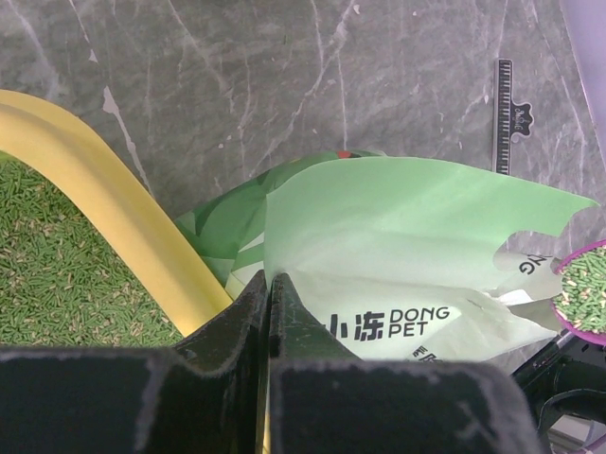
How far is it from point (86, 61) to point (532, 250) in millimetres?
527

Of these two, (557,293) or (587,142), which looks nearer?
(557,293)

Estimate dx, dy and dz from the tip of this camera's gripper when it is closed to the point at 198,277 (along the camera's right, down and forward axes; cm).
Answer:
(-5.2, 1.2, 9.2)

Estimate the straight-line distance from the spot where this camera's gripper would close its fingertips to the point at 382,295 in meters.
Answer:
0.057

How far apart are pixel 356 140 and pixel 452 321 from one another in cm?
25.0

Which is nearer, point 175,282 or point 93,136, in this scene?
point 175,282

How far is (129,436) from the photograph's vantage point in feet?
0.098

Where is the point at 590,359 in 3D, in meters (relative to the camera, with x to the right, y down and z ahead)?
(0.382, 0.177, 0.549)

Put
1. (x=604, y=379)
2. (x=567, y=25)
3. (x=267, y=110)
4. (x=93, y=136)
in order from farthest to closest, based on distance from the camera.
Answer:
1. (x=567, y=25)
2. (x=604, y=379)
3. (x=267, y=110)
4. (x=93, y=136)

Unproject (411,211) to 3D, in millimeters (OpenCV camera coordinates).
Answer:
(40, -6, 154)

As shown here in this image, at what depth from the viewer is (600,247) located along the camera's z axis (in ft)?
0.744

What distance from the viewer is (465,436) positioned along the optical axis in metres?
0.031

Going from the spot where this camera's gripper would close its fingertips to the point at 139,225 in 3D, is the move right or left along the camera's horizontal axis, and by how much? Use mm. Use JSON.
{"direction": "left", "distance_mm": 68}

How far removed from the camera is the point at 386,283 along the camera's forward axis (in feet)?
0.582

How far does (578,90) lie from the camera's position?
0.578 metres

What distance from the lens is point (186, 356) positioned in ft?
0.238

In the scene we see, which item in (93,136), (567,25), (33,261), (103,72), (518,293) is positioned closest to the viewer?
(518,293)

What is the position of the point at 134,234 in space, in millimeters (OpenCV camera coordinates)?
(-78, 3, 186)

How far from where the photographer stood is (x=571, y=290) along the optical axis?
22.2 centimetres

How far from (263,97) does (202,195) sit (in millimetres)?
107

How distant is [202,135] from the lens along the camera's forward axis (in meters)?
0.344

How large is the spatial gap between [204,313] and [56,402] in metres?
0.180

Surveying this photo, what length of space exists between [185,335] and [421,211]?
0.123 m

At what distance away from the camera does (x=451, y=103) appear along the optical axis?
1.546 feet

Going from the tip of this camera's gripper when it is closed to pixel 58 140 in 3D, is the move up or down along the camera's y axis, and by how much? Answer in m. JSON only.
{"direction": "up", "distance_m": 0.056}

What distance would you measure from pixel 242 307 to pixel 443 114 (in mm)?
427

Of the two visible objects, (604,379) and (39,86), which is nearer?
(39,86)
